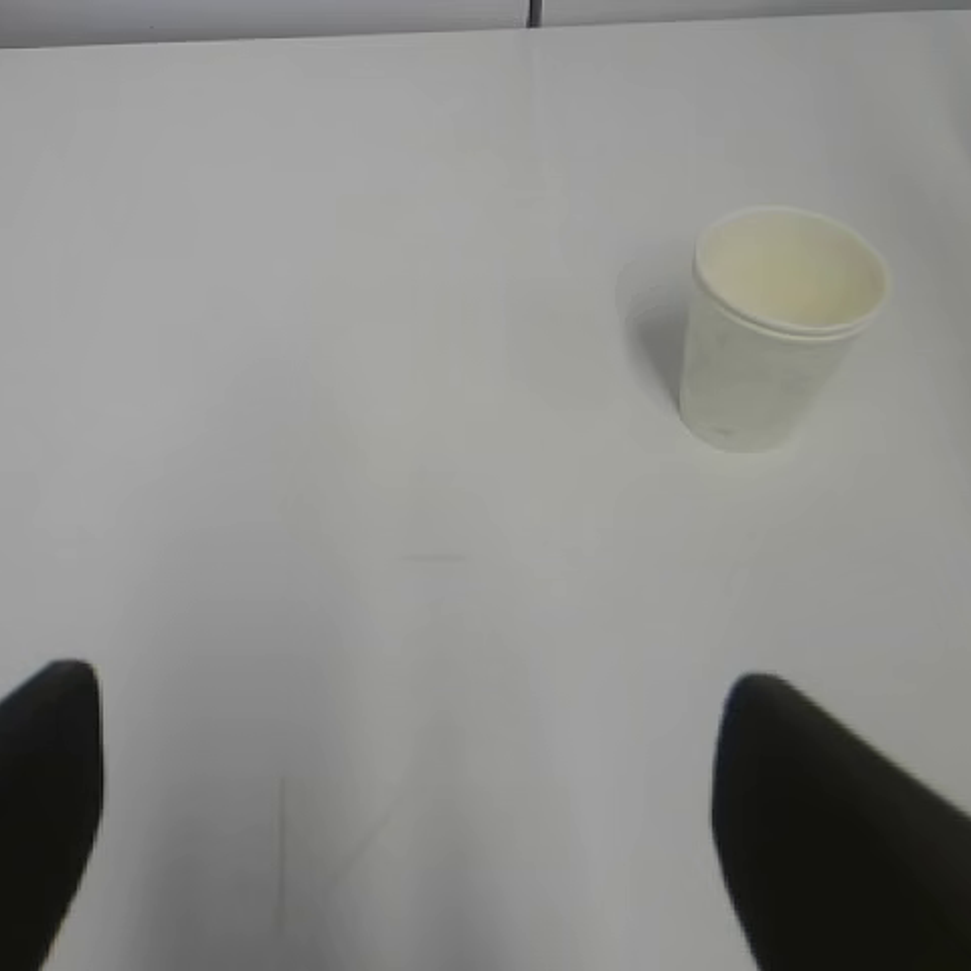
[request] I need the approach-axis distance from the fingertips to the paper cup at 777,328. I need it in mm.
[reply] Close to 255 mm.
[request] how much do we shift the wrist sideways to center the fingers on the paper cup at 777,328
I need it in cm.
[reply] 13.3 cm to the right.
